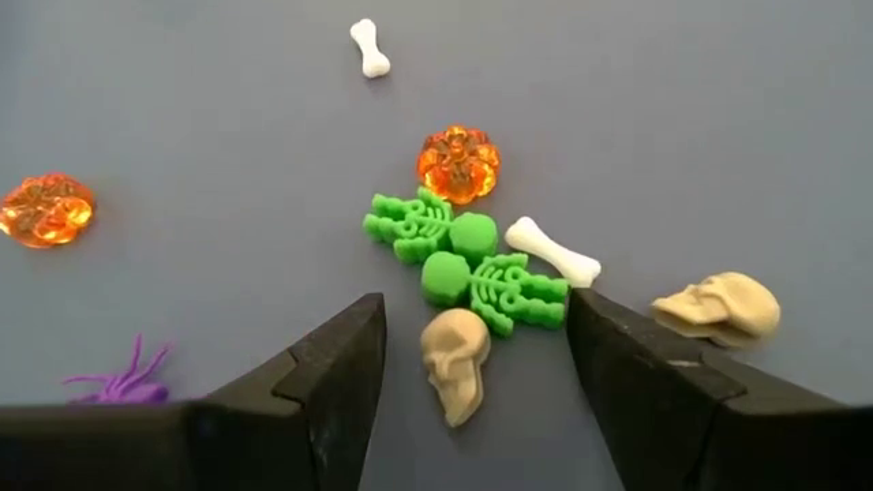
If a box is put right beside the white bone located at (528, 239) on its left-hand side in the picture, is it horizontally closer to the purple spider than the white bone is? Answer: yes
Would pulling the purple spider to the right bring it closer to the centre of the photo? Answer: yes
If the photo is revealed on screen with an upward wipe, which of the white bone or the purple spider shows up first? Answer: the purple spider
